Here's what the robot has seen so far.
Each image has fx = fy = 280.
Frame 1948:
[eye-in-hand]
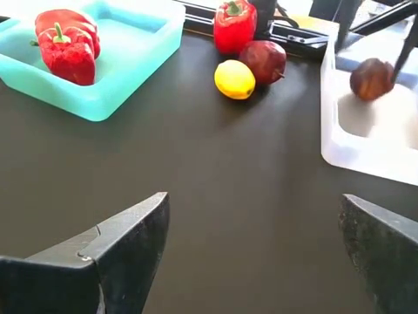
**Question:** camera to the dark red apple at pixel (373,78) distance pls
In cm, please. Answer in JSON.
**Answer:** {"value_cm": 41.3}

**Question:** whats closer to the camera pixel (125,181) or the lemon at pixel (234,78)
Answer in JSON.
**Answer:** {"value": "pixel (125,181)"}

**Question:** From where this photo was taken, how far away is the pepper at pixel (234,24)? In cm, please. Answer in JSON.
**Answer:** {"value_cm": 47.1}

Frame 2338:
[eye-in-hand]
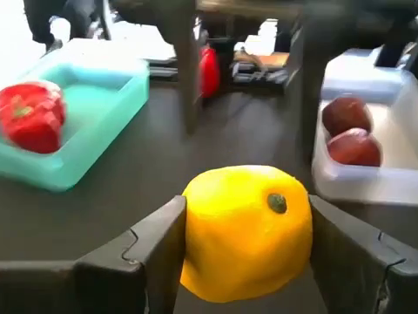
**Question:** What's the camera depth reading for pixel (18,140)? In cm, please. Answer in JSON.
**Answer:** {"value_cm": 35.7}

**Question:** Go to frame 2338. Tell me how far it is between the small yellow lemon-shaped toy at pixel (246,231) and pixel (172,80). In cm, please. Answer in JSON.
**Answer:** {"value_cm": 52.2}

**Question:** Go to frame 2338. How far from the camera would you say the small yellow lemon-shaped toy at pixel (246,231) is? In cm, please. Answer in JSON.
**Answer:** {"value_cm": 8.6}

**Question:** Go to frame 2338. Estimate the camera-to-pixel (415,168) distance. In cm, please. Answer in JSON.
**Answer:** {"value_cm": 39.0}

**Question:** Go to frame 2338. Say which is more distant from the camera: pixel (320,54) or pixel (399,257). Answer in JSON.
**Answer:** {"value": "pixel (320,54)"}

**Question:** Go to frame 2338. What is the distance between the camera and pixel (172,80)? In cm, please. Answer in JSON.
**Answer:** {"value_cm": 57.0}

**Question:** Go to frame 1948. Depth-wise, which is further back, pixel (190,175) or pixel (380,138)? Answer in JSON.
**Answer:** {"value": "pixel (380,138)"}

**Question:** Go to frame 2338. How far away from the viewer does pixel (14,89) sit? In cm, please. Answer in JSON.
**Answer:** {"value_cm": 40.5}

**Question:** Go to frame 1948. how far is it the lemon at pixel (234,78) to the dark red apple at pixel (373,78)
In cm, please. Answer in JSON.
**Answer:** {"value_cm": 21.0}

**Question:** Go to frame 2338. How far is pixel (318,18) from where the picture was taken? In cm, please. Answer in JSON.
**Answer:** {"value_cm": 14.0}

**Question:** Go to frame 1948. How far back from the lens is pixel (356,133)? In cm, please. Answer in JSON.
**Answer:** {"value_cm": 41.5}

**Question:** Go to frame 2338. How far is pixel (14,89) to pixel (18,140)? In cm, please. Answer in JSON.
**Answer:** {"value_cm": 9.4}

